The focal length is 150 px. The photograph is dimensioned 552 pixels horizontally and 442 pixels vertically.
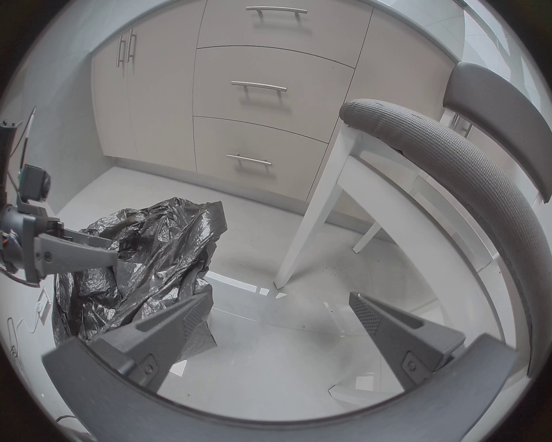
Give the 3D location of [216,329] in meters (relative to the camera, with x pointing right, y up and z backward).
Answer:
(-0.150, -0.267, -0.303)

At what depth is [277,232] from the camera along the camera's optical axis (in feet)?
1.856

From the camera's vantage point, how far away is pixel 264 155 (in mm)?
460

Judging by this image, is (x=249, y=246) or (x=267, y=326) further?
(x=249, y=246)

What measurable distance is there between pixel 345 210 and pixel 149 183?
3.054 feet

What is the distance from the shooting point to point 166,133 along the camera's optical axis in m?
0.439

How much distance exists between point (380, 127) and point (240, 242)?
483 mm

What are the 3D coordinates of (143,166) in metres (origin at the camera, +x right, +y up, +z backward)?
(-0.753, 0.310, -0.635)

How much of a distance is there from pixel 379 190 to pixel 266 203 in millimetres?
558

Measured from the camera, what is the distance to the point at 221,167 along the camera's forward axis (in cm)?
51.5

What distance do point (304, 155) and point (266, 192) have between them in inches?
9.47

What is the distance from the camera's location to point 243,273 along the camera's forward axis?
42.6cm

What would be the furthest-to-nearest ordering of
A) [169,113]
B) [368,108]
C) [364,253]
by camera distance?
[364,253]
[169,113]
[368,108]

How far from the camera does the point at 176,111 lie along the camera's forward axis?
0.380m

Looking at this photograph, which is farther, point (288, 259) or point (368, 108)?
point (288, 259)

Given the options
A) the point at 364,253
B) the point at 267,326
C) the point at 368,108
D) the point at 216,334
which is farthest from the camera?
the point at 364,253

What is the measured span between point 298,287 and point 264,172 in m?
0.393

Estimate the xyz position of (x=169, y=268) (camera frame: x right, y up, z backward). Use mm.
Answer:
(-84, -37, -98)

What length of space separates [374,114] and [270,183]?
1.479ft

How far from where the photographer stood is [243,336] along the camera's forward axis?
11.94 inches

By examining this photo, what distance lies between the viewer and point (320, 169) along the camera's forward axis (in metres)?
0.456

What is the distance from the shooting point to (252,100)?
34.7 cm

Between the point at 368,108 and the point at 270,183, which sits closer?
the point at 368,108
